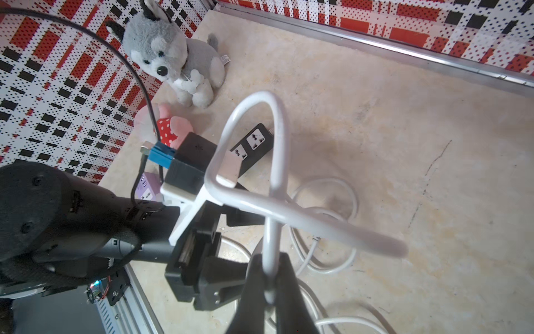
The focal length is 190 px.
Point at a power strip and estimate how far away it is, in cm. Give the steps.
Pixel: (256, 143)
Edge pixels: (241, 139), (259, 159)
Span in the image = sqrt((259 - 241)**2 + (159 - 139)**2) = 27 px
Real span ~ 5.7 cm
Distance = focal length * real span / span in the image = 190 * 5.7 / 27 = 40.1 cm
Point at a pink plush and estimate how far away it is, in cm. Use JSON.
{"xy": [175, 127], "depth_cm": 46.3}
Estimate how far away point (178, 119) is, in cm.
46.5
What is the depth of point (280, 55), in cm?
47.2
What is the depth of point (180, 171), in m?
0.157
